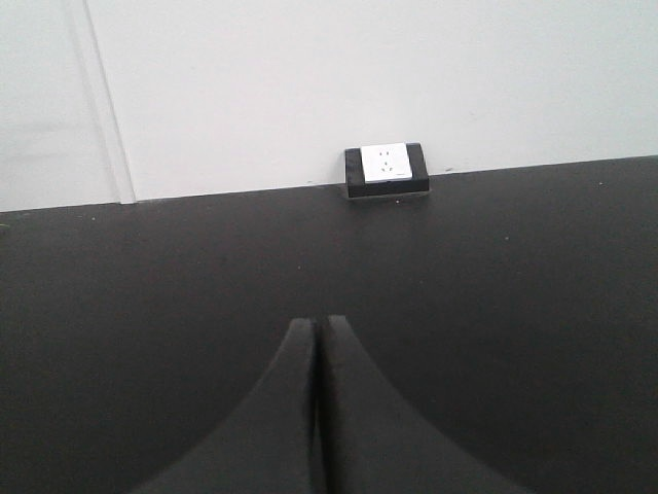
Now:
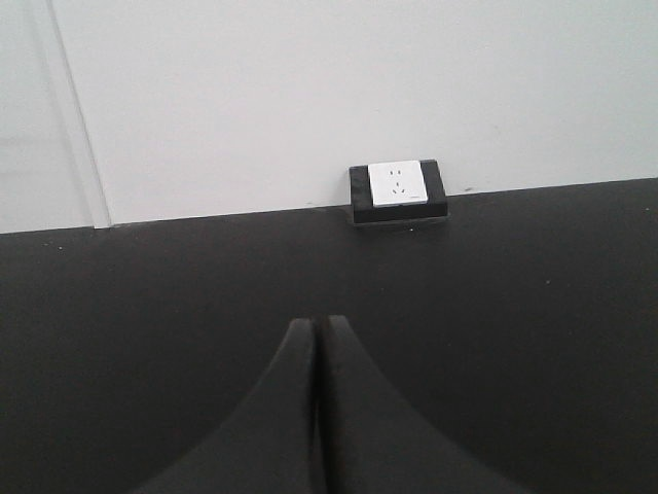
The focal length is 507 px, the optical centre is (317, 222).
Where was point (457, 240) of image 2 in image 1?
[435, 209]
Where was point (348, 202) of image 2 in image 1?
[343, 180]
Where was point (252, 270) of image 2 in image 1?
[261, 233]
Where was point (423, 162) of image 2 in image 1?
[408, 144]
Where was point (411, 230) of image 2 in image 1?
[398, 202]
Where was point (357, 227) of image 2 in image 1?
[351, 201]
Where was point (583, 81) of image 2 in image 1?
[546, 74]
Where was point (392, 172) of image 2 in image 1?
[381, 153]
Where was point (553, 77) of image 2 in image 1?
[521, 71]
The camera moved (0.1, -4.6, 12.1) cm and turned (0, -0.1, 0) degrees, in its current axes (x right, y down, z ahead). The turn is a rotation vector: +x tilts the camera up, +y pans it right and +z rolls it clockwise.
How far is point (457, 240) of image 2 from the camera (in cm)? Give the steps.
In image 1: (435, 209)
Lens distortion: small
Corrected for the turn = (435, 209) rotated by (0, 0.1, 0) degrees = (436, 209)
Shift in y = 209 − 240 = -31 px
Pixels from centre = 209 − 222 = -13 px
Depth = (focal length × move down − pixels from centre × move ahead) ÷ shift = (507 × (-4.6) − (-13) × 12.1) ÷ (-31) = (-2332.2 − (-157.3)) ÷ (-31) = -2174.9 ÷ (-31) = 70.2 cm
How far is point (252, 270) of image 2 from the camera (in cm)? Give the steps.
In image 1: (261, 233)
Lens distortion: small
Corrected for the turn = (261, 233) rotated by (0, 0.1, 0) degrees = (262, 233)
Shift in y = 233 − 270 = -37 px
Pixels from centre = 233 − 222 = 11 px
Depth = (focal length × move down − pixels from centre × move ahead) ÷ shift = (507 × (-4.6) − 11 × 12.1) ÷ (-37) = (-2332.2 − 133.1) ÷ (-37) = -2465.3 ÷ (-37) = 66.6 cm
